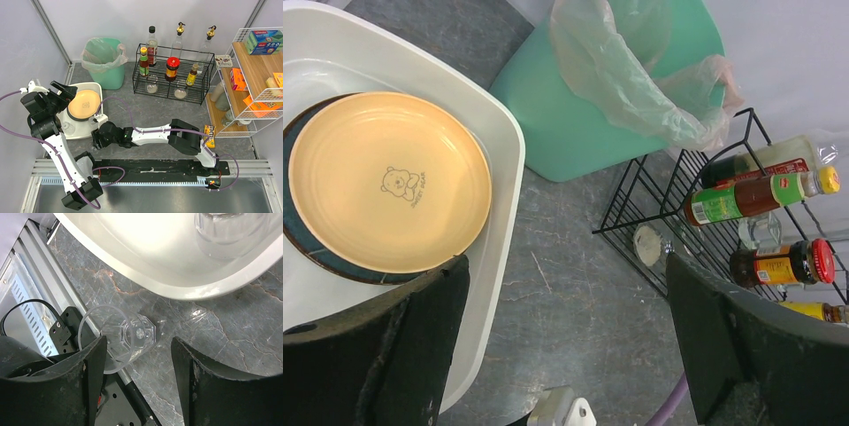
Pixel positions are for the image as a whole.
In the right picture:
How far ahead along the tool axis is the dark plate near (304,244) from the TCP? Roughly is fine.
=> 4 in
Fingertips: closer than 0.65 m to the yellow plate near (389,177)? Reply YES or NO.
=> YES
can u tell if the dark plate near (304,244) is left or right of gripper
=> Left
